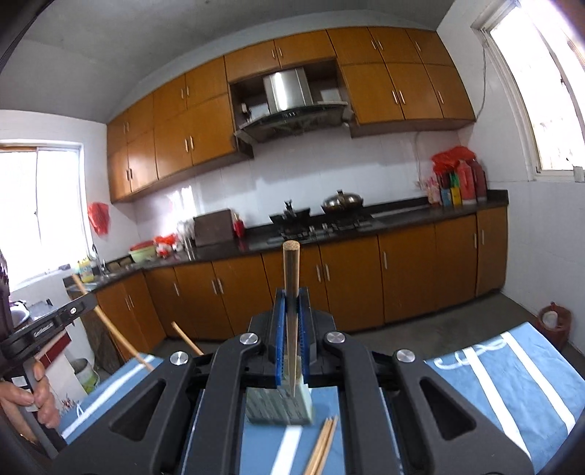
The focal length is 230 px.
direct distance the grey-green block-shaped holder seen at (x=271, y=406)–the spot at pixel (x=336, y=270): 1.17 m
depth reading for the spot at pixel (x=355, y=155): 1.83 m
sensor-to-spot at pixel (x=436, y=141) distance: 1.67 m
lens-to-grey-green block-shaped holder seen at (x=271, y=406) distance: 0.31 m
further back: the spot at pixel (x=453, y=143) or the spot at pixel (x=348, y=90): the spot at pixel (x=453, y=143)
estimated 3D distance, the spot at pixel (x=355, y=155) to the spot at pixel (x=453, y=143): 1.05 m
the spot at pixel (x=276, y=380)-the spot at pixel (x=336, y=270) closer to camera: the spot at pixel (x=276, y=380)
